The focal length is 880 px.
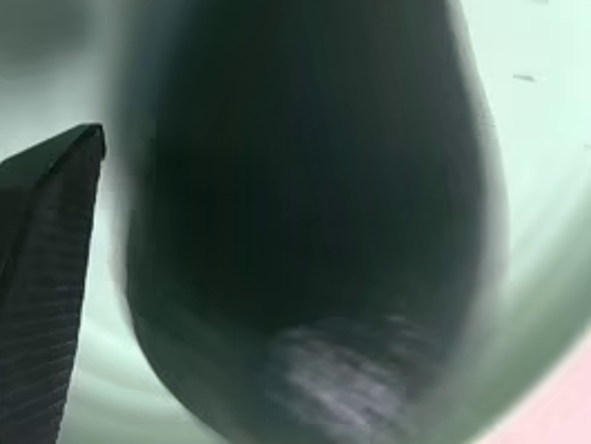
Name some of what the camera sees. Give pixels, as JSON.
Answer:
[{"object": "dark green toy avocado", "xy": [313, 262]}]

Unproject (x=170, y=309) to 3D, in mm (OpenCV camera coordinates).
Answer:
(-19, 13, 134)

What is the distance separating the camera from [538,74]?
0.569 ft

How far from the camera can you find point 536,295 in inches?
7.49

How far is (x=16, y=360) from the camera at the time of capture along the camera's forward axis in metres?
0.09

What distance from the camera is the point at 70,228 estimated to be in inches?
4.33

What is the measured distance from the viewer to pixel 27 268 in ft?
0.31

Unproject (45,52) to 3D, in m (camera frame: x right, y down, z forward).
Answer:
(-0.037, -0.025, 0.128)

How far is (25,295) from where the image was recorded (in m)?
0.09

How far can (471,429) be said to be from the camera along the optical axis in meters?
0.18

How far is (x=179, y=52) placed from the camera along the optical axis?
13.2 cm
